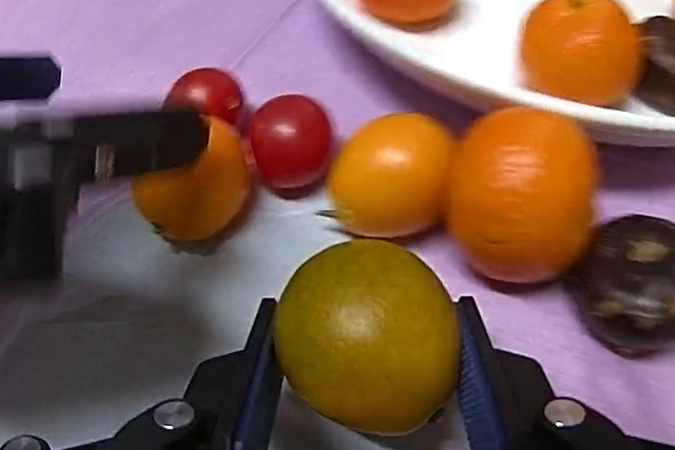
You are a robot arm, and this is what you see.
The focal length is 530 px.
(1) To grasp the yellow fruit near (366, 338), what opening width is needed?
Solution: 3.9 cm
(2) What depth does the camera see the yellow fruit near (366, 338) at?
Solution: 9.4 cm
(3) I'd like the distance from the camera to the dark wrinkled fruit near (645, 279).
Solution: 12.1 cm
